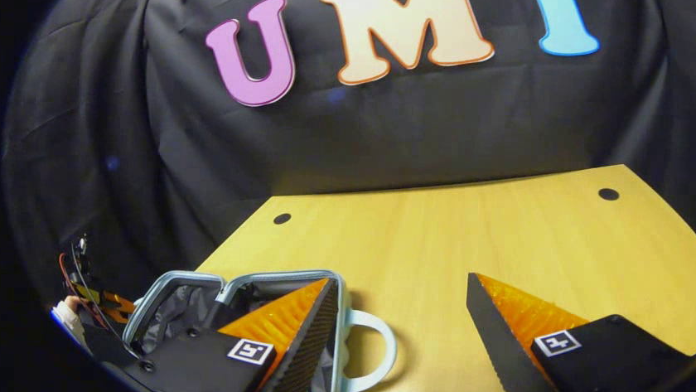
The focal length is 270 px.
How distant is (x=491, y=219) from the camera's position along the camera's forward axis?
50.3cm

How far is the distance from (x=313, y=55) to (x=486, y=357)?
0.76m

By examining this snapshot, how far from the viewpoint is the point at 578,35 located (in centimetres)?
32.5

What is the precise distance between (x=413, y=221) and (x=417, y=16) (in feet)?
1.79

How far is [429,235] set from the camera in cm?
52.5

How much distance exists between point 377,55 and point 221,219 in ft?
2.83

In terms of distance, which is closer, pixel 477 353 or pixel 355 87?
pixel 477 353

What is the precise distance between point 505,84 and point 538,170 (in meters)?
0.28

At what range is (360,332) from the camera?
1.186 feet

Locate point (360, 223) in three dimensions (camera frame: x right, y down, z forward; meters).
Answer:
(0.028, 0.076, 0.642)

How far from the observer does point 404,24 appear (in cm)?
47.3

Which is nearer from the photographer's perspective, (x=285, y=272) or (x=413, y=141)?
(x=285, y=272)

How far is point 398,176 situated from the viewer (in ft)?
2.29

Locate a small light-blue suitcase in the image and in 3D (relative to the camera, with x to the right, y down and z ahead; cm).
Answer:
(344,363), at (-1.8, 24.6, 27.8)

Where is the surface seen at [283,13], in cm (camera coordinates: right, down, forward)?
(-20.0, -52.5, 52.3)

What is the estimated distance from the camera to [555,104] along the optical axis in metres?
0.45

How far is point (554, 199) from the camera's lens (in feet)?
1.55

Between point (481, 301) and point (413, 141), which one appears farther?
point (413, 141)

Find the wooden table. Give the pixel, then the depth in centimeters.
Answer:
(466, 236), 48.7 centimeters
